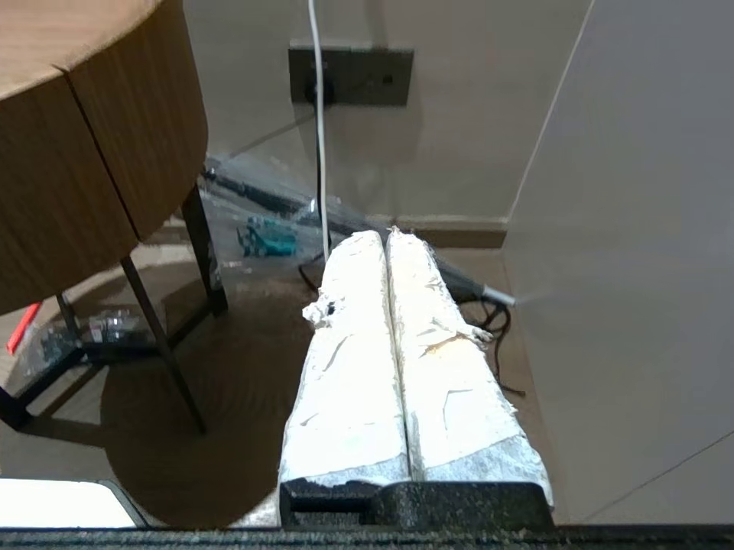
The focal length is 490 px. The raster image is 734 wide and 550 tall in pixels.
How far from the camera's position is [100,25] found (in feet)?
0.993

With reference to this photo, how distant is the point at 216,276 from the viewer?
30.52 inches

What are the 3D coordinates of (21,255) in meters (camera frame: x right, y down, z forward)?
(-0.234, -0.013, 0.317)

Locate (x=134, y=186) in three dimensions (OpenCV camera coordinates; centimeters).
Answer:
(-17.5, -6.7, 36.0)

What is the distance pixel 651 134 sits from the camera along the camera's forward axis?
518 millimetres

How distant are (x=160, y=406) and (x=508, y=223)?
697 mm

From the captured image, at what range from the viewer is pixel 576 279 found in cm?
68.5

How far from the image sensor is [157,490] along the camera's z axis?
0.681 metres

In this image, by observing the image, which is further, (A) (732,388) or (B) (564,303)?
(B) (564,303)

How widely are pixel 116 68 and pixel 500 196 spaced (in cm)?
72.5

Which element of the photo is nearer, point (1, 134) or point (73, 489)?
point (1, 134)

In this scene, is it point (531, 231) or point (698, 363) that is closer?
point (698, 363)

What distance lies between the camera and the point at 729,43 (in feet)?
1.373

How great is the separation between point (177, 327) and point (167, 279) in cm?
13.5

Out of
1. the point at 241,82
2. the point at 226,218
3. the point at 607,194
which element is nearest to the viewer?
the point at 607,194

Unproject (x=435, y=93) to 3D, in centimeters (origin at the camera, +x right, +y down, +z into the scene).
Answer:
(10.0, -27.0, 73.9)

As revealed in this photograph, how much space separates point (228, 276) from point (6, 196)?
51.6 centimetres

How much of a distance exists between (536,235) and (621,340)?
0.975 feet

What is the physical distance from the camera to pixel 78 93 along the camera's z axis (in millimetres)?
287

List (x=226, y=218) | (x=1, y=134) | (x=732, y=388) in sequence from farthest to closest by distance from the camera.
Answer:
(x=226, y=218), (x=732, y=388), (x=1, y=134)

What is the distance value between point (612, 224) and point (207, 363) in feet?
2.051

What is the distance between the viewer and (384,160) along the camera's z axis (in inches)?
32.65

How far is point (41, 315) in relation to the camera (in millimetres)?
838
